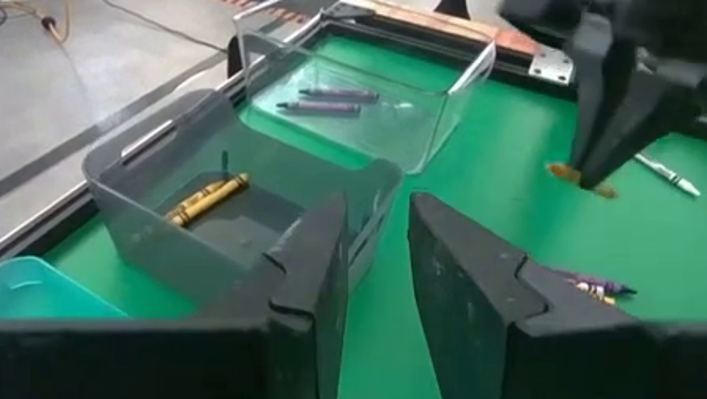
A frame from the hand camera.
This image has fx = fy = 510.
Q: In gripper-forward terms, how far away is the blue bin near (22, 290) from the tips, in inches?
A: roughly 5.9 in
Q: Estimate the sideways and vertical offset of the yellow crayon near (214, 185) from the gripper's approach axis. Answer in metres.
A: 0.113 m left / 0.143 m down
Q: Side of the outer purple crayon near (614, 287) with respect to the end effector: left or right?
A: right
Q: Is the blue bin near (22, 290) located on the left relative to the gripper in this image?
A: yes
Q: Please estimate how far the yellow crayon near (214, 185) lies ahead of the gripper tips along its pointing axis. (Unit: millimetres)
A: roughly 297 mm
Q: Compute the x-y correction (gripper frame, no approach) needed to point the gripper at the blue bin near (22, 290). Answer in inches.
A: 7.6 in left / 5.5 in down
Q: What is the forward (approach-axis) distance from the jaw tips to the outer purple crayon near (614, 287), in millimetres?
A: roughly 227 mm
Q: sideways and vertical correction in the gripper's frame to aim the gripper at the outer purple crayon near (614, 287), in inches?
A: 8.1 in right / 7.7 in down
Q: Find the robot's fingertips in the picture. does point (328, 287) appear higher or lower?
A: lower
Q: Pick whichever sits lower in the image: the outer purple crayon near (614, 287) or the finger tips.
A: the outer purple crayon near (614, 287)
